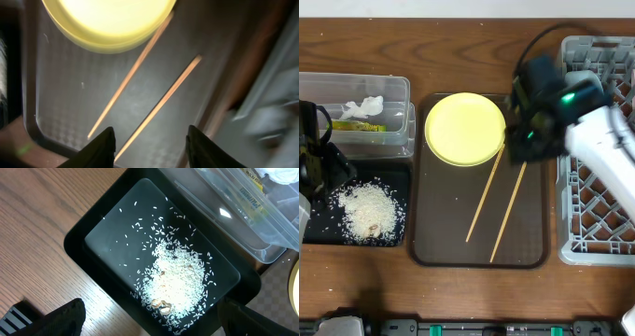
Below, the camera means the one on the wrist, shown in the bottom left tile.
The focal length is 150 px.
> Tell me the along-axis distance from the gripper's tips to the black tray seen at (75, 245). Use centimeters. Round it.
16 cm along the approach axis.
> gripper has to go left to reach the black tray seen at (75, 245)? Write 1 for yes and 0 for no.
1
